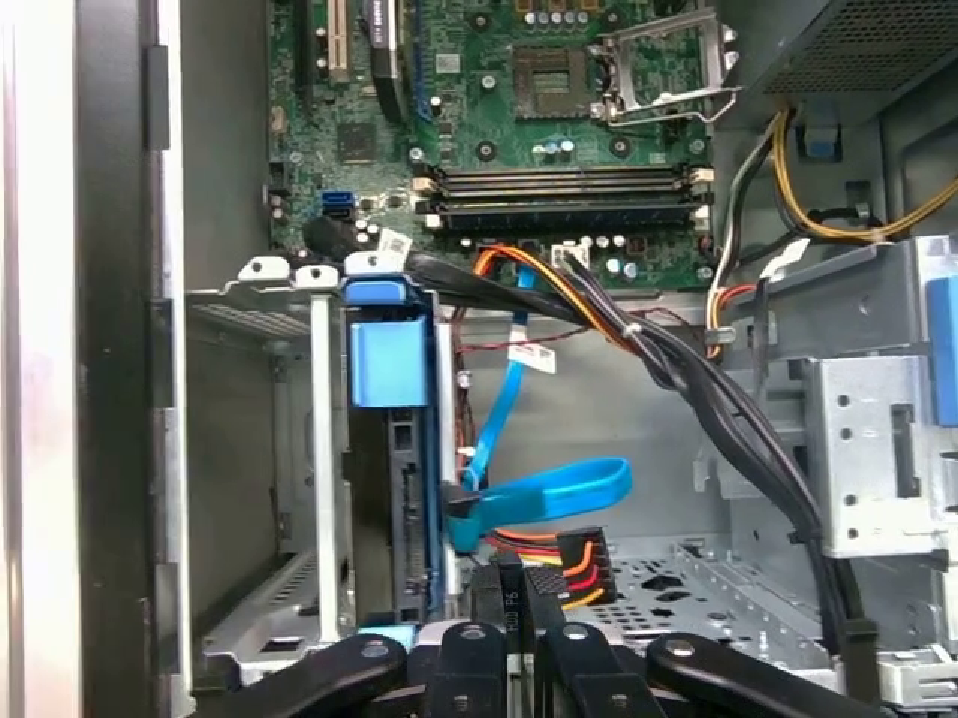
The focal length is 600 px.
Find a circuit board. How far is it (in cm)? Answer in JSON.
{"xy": [494, 90], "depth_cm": 33.1}
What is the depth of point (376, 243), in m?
0.321
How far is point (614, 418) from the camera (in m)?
0.342
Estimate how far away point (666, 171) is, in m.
0.324
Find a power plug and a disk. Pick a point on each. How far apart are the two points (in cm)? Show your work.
Power plug: pixel (568, 552), depth ≈ 18.9 cm
Disk: pixel (392, 376), depth ≈ 18.2 cm
Difference across the image ≈ 7.9 cm
Depth difference = 18.9 - 18.2 = 0.7 cm
Total distance = sqrt(difference across the image^2 + depth difference^2) = sqrt(7.9^2 + 0.7^2) = 7.9 cm
